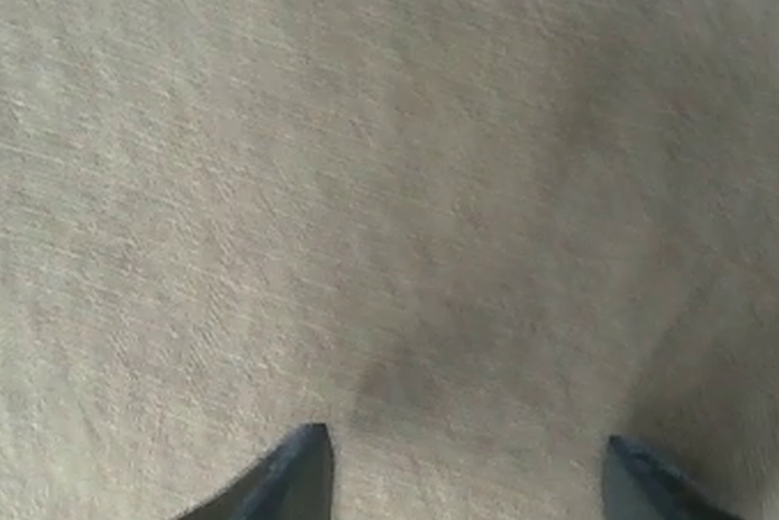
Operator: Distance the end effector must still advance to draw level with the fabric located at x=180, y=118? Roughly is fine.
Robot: 0.04 meters
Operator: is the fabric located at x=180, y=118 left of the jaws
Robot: yes
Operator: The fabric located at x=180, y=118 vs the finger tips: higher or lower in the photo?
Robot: higher
